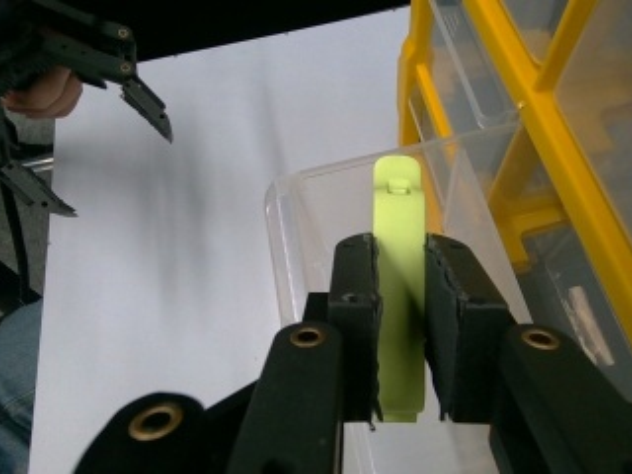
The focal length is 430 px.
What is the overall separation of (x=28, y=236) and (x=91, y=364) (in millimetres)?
972

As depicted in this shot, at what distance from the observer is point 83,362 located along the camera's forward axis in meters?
0.352

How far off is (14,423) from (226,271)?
253mm

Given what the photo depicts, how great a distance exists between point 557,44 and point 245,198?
1.003ft

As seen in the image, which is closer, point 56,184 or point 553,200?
point 553,200

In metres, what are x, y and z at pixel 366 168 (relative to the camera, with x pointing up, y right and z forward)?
(0.027, 0.020, 0.168)

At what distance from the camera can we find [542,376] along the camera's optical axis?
0.184ft

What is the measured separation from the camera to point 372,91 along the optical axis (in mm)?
435

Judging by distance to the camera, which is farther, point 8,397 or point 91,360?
point 8,397

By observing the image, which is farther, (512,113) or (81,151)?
(81,151)

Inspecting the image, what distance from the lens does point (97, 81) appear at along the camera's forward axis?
0.994ft

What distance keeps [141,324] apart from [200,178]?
0.462 ft

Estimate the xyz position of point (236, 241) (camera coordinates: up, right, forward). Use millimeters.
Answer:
(-4, -69, 382)

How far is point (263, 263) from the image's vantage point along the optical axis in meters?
0.371

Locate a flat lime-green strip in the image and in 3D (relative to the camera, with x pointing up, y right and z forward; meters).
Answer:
(401, 287), at (-0.011, 0.019, 0.091)

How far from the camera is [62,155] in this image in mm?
444

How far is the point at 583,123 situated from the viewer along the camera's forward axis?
0.130 m

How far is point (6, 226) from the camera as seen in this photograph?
1168mm
